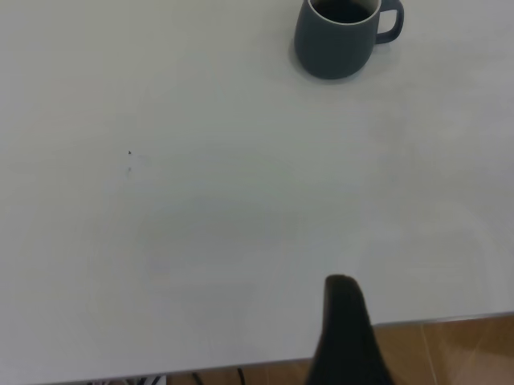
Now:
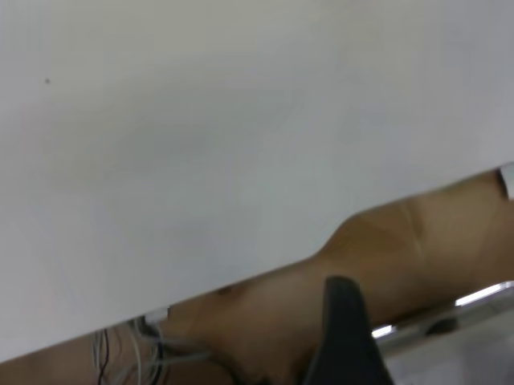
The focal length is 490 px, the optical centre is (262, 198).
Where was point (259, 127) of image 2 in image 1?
[301, 223]
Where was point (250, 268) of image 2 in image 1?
[263, 352]
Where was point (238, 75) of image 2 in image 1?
[292, 175]
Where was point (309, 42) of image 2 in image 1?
[360, 161]
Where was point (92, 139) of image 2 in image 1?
[151, 201]
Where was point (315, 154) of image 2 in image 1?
[348, 258]
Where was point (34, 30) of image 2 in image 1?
[129, 106]
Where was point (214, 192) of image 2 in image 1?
[246, 272]
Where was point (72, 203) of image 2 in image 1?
[117, 253]
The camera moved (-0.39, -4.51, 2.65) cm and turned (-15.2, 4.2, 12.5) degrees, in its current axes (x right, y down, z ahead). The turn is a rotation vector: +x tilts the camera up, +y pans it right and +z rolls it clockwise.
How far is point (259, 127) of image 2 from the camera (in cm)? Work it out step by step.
In image 1: (301, 223)
Lens distortion: small
Without the rotation = (301, 223) rotated by (15.2, -4.2, -12.5) degrees = (256, 87)
Shift in y = 87 − 127 = -40 px
Pixels from centre = 87 − 198 = -111 px
Depth = (focal length × move down − pixels from centre × move ahead) ÷ shift = (490 × (-4.51) − (-111) × 2.65) ÷ (-40) = (-2209.9 − (-294.15)) ÷ (-40) = -1915.75 ÷ (-40) = 47.9 cm
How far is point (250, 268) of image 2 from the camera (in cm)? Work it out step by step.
In image 1: (263, 352)
Lens distortion: small
Without the rotation = (263, 352) rotated by (15.2, -4.2, -12.5) degrees = (246, 218)
Shift in y = 218 − 268 = -50 px
Pixels from centre = 218 − 198 = 20 px
Depth = (focal length × move down − pixels from centre × move ahead) ÷ shift = (490 × (-4.51) − 20 × 2.65) ÷ (-50) = (-2209.9 − 53) ÷ (-50) = -2262.9 ÷ (-50) = 45.3 cm
